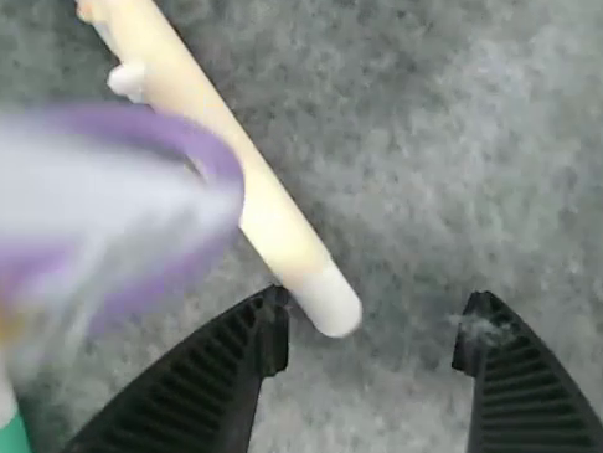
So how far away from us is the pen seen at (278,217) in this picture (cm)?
11.7 centimeters
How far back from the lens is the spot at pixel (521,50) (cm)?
11.5 centimeters
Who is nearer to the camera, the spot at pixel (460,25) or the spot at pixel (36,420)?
the spot at pixel (460,25)
